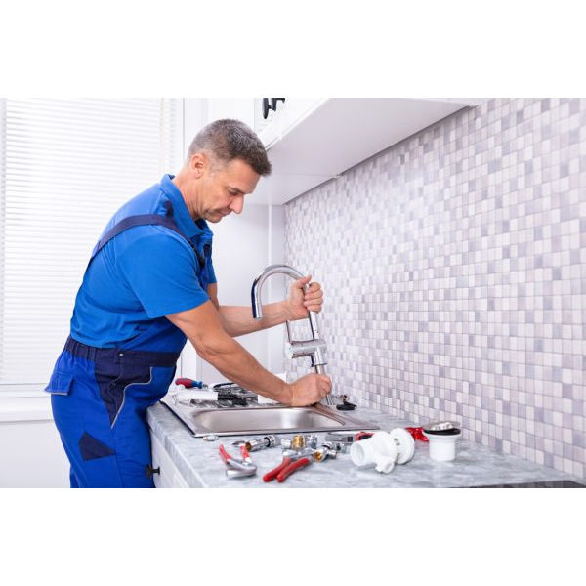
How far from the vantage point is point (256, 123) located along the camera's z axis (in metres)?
1.89

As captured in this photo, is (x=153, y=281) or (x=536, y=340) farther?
(x=153, y=281)

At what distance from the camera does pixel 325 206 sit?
6.89 feet

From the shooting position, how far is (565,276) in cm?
96

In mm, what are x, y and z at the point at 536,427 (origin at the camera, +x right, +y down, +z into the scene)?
(432, 238, 1029)

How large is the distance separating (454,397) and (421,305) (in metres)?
0.25

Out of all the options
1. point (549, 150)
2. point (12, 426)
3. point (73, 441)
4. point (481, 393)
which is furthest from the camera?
point (12, 426)

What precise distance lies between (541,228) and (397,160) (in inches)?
24.2

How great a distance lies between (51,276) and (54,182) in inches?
16.4

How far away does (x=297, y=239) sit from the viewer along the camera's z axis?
2.41 meters

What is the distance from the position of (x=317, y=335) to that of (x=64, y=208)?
1482mm

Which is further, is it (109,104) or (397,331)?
(109,104)

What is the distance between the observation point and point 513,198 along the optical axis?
1096 millimetres

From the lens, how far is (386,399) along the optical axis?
1604mm

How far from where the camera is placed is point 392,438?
977 millimetres

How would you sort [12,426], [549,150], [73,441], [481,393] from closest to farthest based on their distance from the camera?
1. [549,150]
2. [481,393]
3. [73,441]
4. [12,426]

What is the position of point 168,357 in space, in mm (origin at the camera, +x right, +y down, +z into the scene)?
(-320, 167, 1491)

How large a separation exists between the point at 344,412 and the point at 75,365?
71cm

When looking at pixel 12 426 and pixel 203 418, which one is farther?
pixel 12 426

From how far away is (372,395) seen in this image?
1.69m

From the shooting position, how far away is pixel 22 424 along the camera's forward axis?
2.33 metres

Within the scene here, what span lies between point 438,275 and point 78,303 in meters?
0.91

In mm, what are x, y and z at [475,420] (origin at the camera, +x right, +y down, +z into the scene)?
(377, 264, 1201)
